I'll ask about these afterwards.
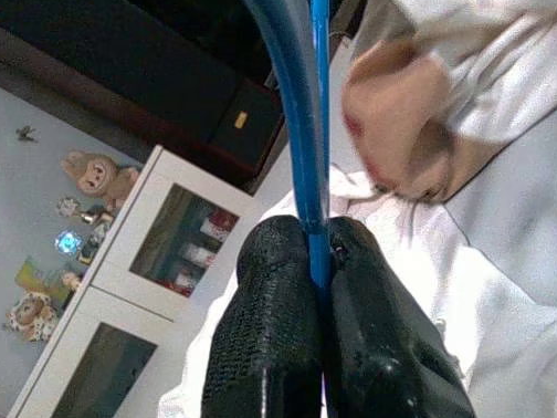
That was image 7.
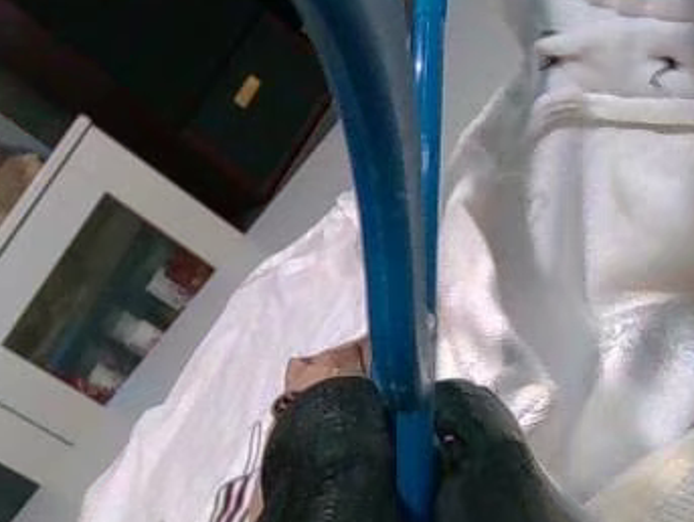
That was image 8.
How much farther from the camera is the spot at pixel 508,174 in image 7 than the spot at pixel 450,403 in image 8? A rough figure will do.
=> 146 millimeters
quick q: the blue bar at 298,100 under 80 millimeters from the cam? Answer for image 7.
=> yes
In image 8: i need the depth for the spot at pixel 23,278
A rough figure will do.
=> 1068 millimeters
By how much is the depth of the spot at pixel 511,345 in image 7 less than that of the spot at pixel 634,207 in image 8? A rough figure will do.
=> 33 millimeters
